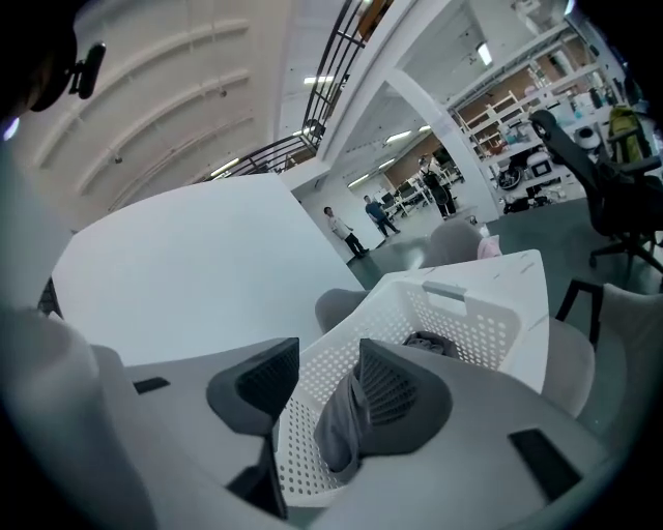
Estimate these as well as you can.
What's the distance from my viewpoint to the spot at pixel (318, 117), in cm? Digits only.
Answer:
281.3
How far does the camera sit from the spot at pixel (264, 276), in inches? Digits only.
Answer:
48.9
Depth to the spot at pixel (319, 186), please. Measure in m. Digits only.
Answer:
4.316
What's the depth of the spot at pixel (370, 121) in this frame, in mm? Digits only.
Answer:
2551
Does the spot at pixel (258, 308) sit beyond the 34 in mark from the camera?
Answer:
Yes
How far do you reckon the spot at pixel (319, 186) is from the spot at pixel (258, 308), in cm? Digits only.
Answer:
411.0
